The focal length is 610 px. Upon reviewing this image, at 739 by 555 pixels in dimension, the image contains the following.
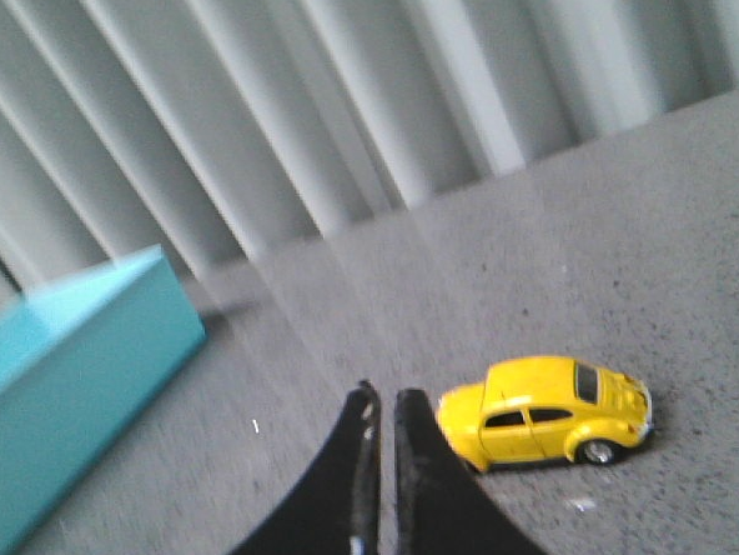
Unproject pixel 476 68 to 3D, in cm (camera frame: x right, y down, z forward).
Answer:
(10.9, -21.3, 61.8)

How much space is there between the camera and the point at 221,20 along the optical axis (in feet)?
2.189

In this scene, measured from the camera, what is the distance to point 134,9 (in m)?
0.692

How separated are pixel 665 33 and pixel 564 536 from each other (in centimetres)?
50.9

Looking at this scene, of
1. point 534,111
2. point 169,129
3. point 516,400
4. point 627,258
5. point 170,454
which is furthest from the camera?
point 169,129

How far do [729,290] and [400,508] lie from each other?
326mm

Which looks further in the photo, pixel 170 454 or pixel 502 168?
pixel 502 168

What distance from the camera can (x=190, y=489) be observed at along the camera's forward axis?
0.419 metres

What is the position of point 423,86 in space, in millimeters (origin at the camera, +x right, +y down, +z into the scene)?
(59, -208, 666)

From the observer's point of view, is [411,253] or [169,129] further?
[169,129]

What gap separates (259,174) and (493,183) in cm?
30.4

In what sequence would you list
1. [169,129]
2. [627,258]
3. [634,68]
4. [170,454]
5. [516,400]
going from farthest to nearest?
[169,129] → [634,68] → [170,454] → [627,258] → [516,400]

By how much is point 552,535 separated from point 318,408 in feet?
0.673

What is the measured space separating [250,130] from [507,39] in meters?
0.329

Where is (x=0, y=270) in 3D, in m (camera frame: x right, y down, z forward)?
(-0.590, -0.011, 0.997)

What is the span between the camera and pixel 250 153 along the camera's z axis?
0.770 meters

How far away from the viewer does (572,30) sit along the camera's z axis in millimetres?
594

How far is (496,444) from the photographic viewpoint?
29.3 cm

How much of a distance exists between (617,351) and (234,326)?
0.413 metres

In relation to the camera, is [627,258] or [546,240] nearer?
[627,258]

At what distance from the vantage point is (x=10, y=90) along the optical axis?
0.791 metres

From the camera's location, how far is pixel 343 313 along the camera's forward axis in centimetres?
54.6

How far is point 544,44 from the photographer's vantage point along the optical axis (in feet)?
2.019
